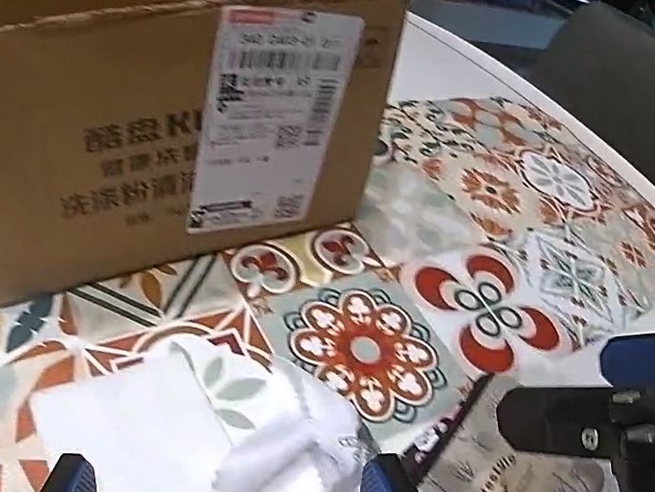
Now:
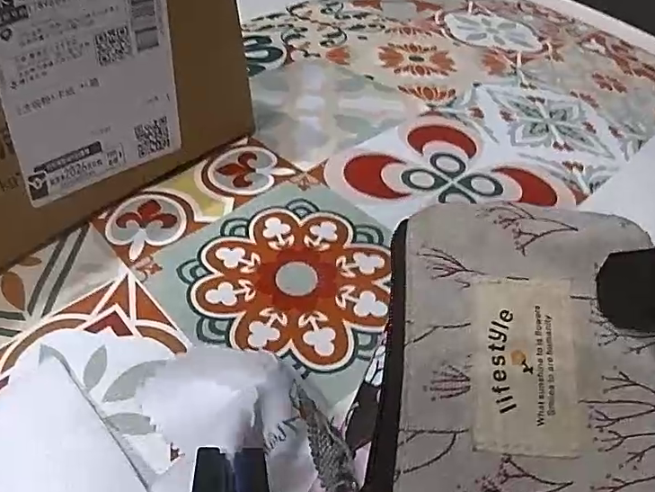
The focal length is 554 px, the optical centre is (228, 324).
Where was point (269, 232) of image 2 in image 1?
[353, 308]
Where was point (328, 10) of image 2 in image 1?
[432, 116]
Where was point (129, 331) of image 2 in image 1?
[242, 352]
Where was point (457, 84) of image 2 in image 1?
[515, 225]
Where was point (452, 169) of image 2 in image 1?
[491, 298]
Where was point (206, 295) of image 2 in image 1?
[301, 342]
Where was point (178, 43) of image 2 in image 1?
[331, 147]
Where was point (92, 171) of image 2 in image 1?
[237, 219]
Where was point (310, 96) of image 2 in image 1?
[402, 201]
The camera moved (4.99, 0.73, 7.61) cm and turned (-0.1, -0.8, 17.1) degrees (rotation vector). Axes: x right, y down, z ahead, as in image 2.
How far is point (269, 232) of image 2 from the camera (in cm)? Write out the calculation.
In image 1: (353, 308)
Lens distortion: small
Corrected for the turn = (353, 308) rotated by (0.1, 0.8, -17.1) degrees = (351, 270)
Disparity in x = 351 - 269 = 82 px
Pixels from centre = 351 - 228 = 123 px
Depth = (focal length × move right - pixels from centre × move ahead) / disparity = (554 × 4.99 - 123 × 7.61) / 82 = (2764.46 - 936.03) / 82 = 1828.43 / 82 = 22.3 cm
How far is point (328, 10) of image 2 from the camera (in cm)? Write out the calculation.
In image 1: (432, 116)
Lens distortion: too large to triangulate
Estimated depth ≈ 37.6 cm
